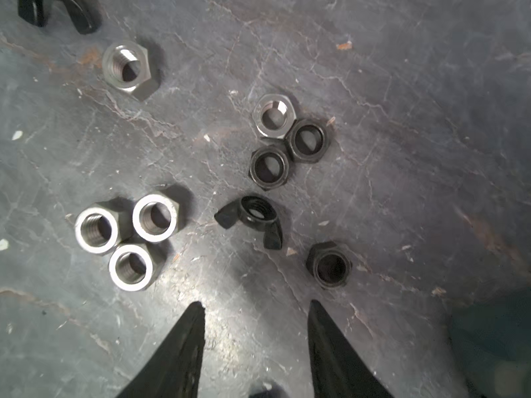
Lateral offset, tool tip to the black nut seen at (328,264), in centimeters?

Laterally, the black nut seen at (328,264) lies away from the gripper tips by 4 cm to the right.

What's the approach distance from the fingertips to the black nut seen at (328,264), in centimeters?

Along where the gripper points, the separation between its tips and the black nut seen at (328,264) is 3 cm.

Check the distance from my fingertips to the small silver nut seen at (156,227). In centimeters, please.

The gap between the jaw tips and the small silver nut seen at (156,227) is about 7 cm.

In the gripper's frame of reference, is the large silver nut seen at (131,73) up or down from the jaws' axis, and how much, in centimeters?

For the arm to point straight at the large silver nut seen at (131,73), its up/down shift in the tool frame is 9 cm up.

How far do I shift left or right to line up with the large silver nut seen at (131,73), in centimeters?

The off-center distance of the large silver nut seen at (131,73) from the gripper centerline is 7 cm to the left.

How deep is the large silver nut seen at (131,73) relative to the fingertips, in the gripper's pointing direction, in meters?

To be level with the large silver nut seen at (131,73), the gripper must still advance 0.08 m.

